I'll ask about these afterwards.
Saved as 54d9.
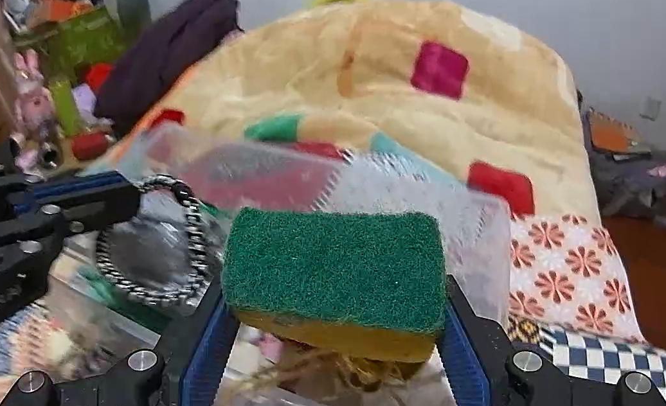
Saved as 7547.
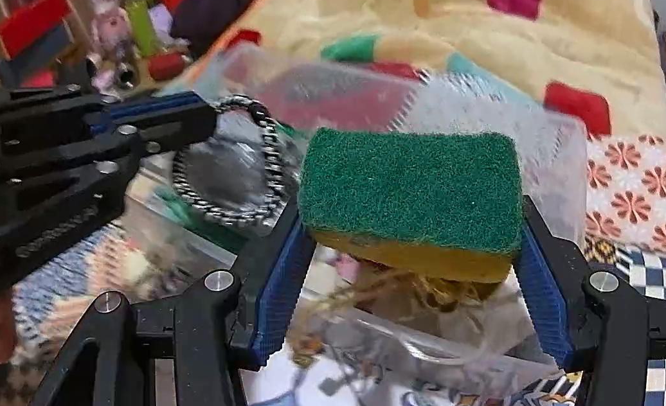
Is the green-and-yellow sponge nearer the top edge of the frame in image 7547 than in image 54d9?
yes
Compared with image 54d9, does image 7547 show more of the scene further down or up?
down
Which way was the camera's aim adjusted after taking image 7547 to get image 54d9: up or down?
up
